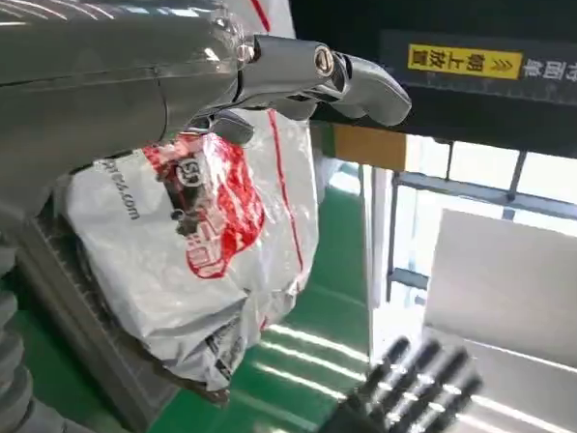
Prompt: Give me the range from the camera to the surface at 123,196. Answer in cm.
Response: 20.7 cm

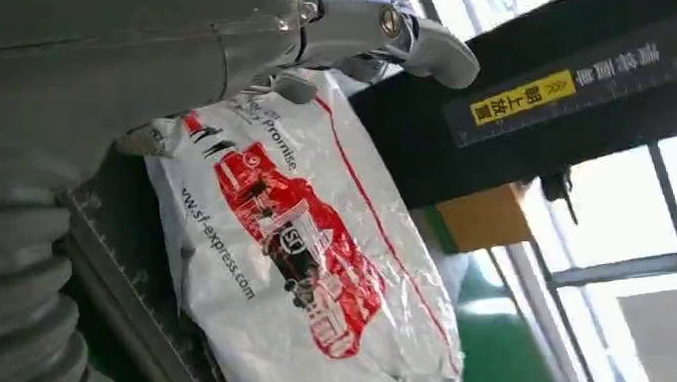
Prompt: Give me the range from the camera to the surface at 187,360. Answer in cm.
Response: 25.4 cm

